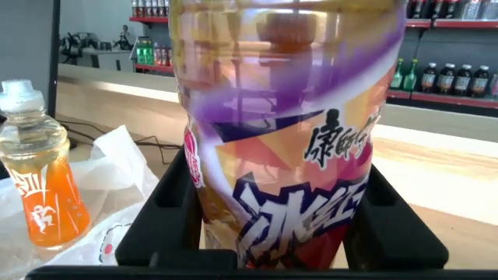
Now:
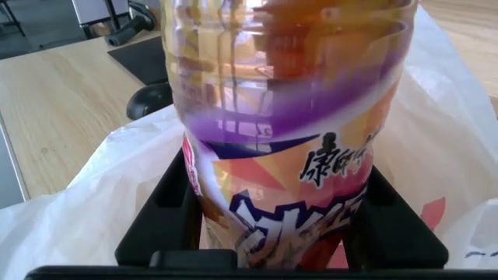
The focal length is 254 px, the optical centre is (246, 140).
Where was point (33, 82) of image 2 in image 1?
out of view
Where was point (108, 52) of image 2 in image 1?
out of view
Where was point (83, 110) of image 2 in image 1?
out of view
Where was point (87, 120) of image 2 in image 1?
out of view
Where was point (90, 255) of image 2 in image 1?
out of view
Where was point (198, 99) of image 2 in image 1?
moved
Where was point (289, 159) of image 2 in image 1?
moved
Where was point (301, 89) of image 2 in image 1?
moved
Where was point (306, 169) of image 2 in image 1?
moved
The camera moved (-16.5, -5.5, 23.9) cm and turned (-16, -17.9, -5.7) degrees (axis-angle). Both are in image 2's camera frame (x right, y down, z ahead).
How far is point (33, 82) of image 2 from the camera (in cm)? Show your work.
Match in image 1: out of view, so can't triangulate
Estimated depth ~ 48.4 cm
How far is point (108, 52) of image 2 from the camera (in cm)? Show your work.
Match in image 1: out of view, so can't triangulate
Estimated depth ~ 55.1 cm
